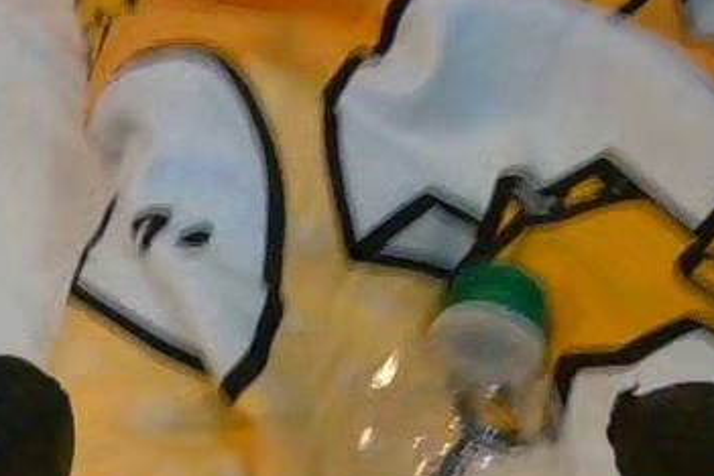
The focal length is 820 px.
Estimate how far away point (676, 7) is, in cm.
34.9
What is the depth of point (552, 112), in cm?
25.5
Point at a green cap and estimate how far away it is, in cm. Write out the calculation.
Position in the image: (507, 285)
Endpoints: (454, 279), (546, 304)
Size in pixels = sqrt((546 - 454)**2 + (304 - 279)**2) = 95 px
Physical size ~ 2.6 cm
Depth = focal length * physical size / size in pixels = 820 * 2.6 / 95 = 22.4 cm
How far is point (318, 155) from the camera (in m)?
0.243
